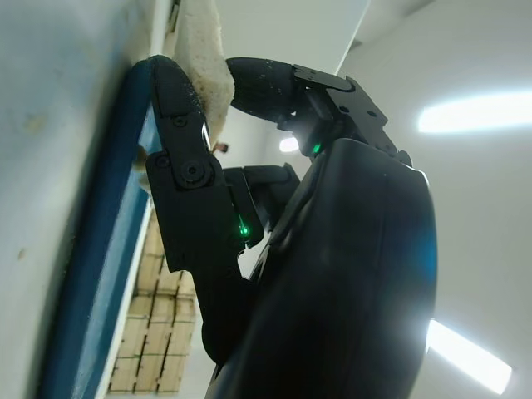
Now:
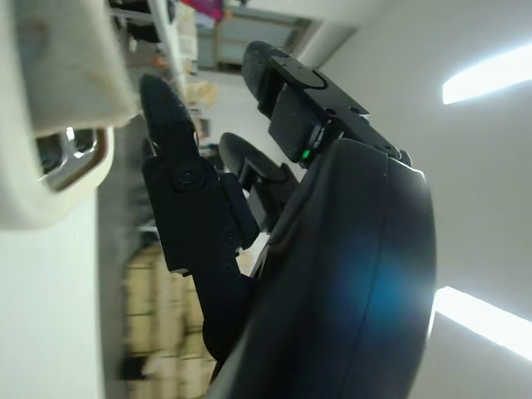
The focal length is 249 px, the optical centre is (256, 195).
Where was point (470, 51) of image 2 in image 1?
[448, 96]
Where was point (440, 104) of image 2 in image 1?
[417, 132]
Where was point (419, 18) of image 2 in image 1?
[414, 55]
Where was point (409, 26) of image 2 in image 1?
[404, 59]
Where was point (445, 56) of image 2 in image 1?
[427, 94]
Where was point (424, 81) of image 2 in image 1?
[405, 110]
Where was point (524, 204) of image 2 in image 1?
[458, 227]
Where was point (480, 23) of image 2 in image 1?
[462, 75]
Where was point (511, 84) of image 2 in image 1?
[473, 131]
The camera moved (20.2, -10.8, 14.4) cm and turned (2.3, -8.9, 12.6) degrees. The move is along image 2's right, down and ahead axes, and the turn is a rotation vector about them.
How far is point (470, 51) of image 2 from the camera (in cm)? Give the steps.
In image 1: (448, 96)
Lens distortion: too large to triangulate
Depth ≈ 181.7 cm
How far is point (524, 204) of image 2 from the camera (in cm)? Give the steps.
In image 1: (458, 227)
Lens distortion: too large to triangulate
Depth ≈ 150.8 cm
